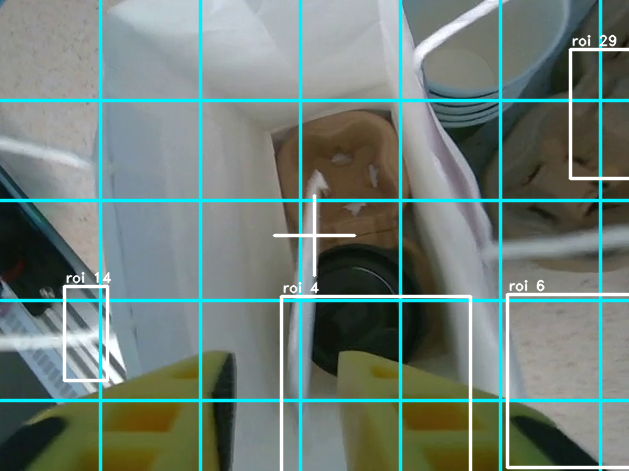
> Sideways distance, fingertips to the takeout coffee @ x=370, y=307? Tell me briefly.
Approximately 56 millimeters right.
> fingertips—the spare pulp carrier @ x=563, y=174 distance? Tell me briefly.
Looks like 304 millimeters.
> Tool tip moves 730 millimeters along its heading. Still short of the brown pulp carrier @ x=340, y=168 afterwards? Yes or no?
No.
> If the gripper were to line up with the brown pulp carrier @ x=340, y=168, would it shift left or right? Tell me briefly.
Right, I think.
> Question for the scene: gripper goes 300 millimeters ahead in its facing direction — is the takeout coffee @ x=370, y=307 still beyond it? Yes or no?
No.
